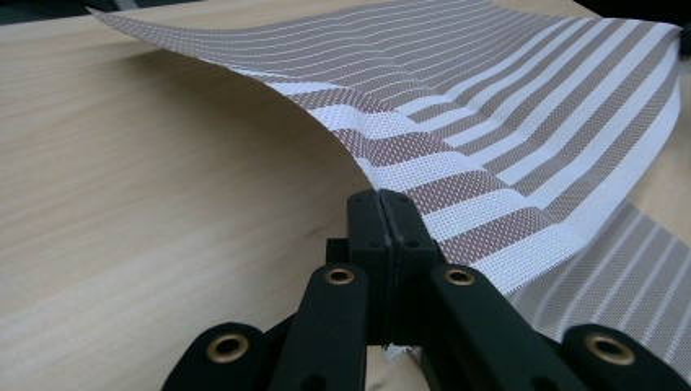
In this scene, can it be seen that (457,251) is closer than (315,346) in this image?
No

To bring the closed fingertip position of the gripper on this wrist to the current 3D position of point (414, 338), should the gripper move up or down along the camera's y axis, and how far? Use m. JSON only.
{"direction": "down", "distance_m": 0.026}

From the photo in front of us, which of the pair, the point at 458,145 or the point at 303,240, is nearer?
the point at 303,240

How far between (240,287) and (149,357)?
1.82 inches

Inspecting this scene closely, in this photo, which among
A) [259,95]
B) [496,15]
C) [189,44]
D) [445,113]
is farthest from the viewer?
[496,15]

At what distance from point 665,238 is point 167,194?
0.337 metres

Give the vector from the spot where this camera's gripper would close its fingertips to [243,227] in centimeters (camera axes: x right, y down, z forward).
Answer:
(-6.5, 1.0, 7.9)

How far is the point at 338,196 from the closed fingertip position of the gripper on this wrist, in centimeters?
10.7

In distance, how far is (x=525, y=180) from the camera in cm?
24.7

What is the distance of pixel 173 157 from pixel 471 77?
0.888 ft

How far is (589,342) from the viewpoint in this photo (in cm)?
5.7

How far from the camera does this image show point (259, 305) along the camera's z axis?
0.169 metres

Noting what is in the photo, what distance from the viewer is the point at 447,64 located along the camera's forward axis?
344 millimetres

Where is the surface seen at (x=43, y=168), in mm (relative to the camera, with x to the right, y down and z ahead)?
(-165, -15, 192)

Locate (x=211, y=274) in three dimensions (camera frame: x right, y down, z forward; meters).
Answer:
(-0.066, 0.039, 0.174)

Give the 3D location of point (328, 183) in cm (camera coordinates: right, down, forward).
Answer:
(-1.1, -0.8, 22.4)

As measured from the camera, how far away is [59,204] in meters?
0.181

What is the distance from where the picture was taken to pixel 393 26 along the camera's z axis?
0.368 metres

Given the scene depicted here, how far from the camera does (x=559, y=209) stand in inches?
9.02

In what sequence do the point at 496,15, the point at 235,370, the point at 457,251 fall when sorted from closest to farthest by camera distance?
the point at 235,370
the point at 457,251
the point at 496,15

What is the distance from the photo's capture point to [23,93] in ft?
0.724

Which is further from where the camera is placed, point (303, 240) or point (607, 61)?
point (607, 61)

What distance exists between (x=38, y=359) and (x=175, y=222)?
0.251 feet

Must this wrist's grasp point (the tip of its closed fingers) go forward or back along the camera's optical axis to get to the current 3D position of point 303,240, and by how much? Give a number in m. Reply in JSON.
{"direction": "forward", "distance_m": 0.082}

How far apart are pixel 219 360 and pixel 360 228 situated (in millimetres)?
45

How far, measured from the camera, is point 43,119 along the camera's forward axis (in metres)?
0.211
